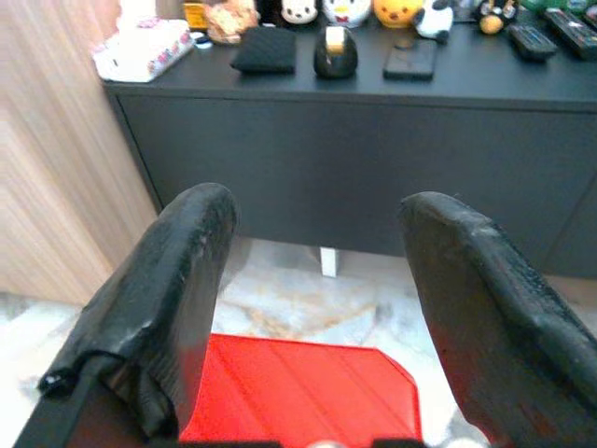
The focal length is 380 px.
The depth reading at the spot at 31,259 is 28.8 inches.
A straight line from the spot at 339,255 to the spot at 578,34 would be 29.3 inches long.
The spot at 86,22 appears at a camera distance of 22.6 inches.
